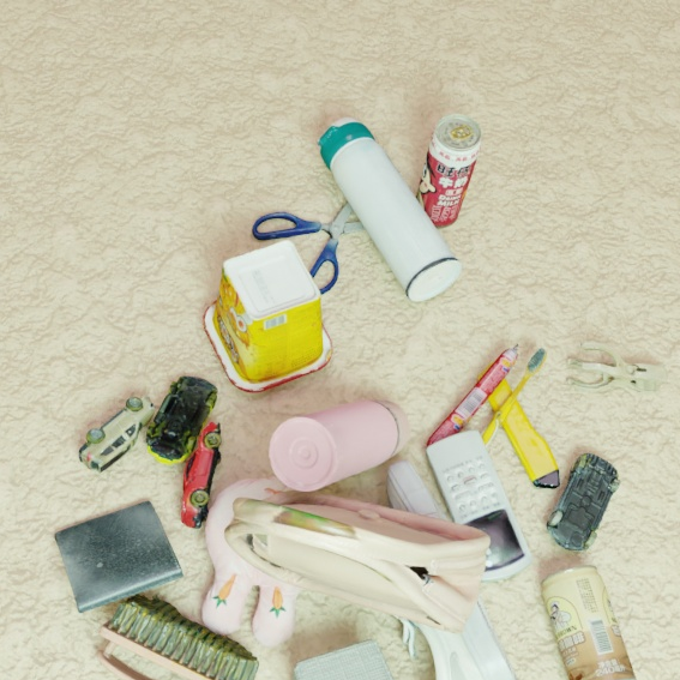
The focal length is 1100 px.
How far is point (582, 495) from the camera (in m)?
1.077
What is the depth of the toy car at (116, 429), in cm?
107.6
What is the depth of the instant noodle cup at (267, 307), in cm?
110.3
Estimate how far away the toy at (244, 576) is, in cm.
103.1
